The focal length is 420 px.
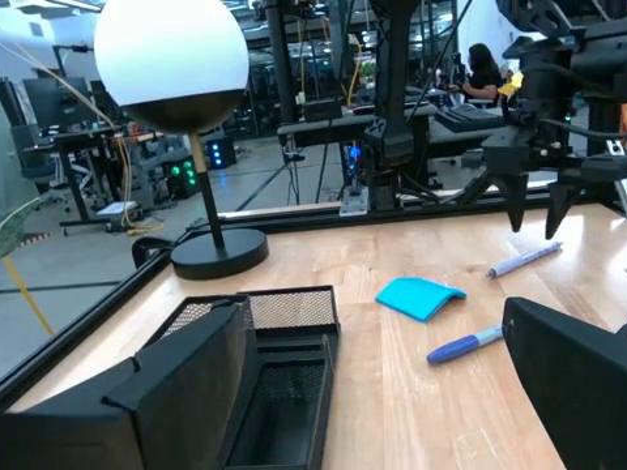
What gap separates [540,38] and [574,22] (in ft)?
0.114

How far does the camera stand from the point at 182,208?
4.843 meters

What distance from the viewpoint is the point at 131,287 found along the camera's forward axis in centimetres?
62.0

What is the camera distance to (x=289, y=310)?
0.440 m

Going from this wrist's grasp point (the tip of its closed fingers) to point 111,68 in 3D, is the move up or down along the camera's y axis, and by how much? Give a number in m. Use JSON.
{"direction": "up", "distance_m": 0.228}

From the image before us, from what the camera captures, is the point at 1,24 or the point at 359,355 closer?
the point at 359,355

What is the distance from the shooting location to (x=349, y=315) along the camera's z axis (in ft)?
1.553

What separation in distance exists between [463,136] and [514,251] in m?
0.707

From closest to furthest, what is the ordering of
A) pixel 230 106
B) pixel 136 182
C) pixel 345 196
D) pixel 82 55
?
1. pixel 230 106
2. pixel 345 196
3. pixel 136 182
4. pixel 82 55

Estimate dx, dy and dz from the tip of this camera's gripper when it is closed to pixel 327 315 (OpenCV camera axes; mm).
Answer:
(-1, 61, 318)

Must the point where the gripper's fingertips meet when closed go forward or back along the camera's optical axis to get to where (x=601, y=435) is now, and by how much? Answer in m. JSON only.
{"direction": "back", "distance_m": 0.038}

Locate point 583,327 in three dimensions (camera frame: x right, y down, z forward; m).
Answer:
(0.054, 0.018, 0.081)

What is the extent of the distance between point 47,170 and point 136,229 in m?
2.092

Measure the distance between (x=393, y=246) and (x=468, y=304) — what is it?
0.682 feet

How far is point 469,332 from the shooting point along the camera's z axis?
40.8 cm

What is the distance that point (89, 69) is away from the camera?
17.269ft

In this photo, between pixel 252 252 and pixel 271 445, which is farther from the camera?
pixel 252 252

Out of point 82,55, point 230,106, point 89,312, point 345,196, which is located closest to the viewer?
point 89,312

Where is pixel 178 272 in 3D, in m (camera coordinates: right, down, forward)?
(-0.205, 0.057, 0.653)

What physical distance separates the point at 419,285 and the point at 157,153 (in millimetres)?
5119

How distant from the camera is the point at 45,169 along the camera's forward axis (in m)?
5.471

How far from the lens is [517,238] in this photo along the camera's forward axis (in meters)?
0.603

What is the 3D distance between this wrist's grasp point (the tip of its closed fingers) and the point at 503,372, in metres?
0.293

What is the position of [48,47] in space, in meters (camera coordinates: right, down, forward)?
(-3.210, -2.278, 5.270)

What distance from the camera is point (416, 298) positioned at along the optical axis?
477mm

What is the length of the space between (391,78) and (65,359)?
57.9 cm

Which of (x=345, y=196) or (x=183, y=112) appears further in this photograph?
(x=345, y=196)
